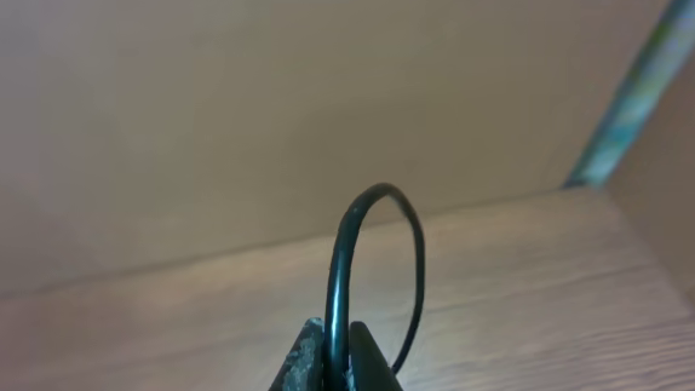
What's the distance from my viewpoint to point (10, 97)?
Options: 10.4 inches | 6.5 inches | 26.2 inches | 16.5 inches
16.5 inches
Find the depth of point (615, 332).
Options: 21.7 inches | 10.0 inches
21.7 inches
From the camera's point of view, is point (476, 82) more than 9.4 inches away?
Options: Yes | No
Yes
Where along the depth axis is point (482, 171), counting from the camera?
Options: 122.3 inches | 72.4 inches | 25.4 inches | 42.8 inches
25.4 inches
From where this photo was taken, how far away is point (687, 305)?
Options: 42.6 inches | 22.1 inches
22.1 inches
Camera distance of point (248, 130)?
Options: 11.4 inches | 19.9 inches
19.9 inches
What depth would a depth sensor at the camera report for point (378, 179)?
Options: 49.2 inches | 24.3 inches
24.3 inches
What is the true 3D distance from point (10, 97) to point (248, 130)?
Options: 10.0 inches | 39.1 inches | 19.8 inches
10.0 inches
